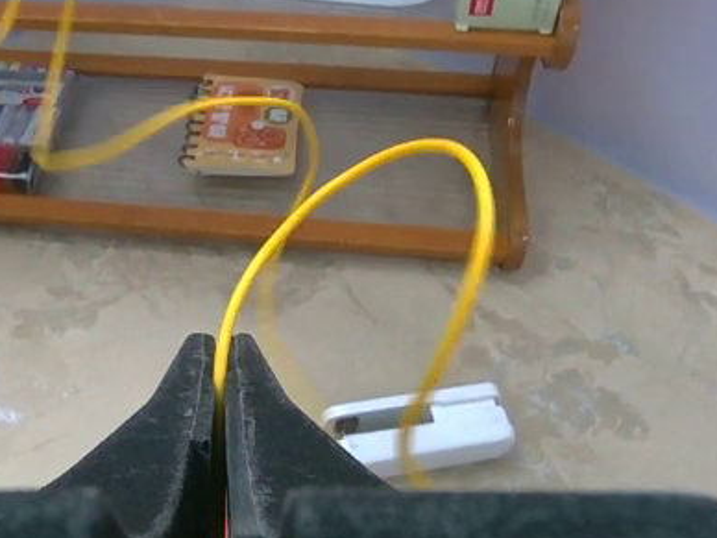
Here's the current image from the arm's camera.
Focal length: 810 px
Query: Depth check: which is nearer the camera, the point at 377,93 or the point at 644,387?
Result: The point at 644,387 sits closer.
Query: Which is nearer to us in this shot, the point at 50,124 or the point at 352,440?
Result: The point at 352,440, it seems.
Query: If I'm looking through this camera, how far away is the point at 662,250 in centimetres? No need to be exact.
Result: 59 centimeters.
